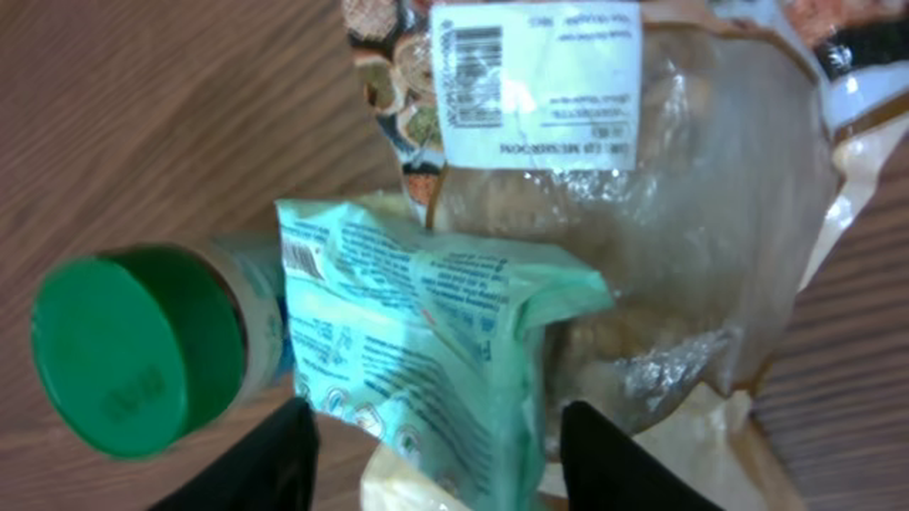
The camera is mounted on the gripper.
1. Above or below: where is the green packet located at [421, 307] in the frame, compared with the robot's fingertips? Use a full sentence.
In the frame, the green packet located at [421, 307] is above the robot's fingertips.
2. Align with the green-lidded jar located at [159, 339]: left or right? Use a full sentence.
Measured against the claw, the green-lidded jar located at [159, 339] lies left.
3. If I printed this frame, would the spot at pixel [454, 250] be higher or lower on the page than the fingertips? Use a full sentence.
In the frame, the spot at pixel [454, 250] appears higher than the fingertips.
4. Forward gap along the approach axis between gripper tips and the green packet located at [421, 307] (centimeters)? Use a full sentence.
Depth-wise, along the approach, the green packet located at [421, 307] lies in front of the fingers by 2.9 cm.
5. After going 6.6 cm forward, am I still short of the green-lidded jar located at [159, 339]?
no
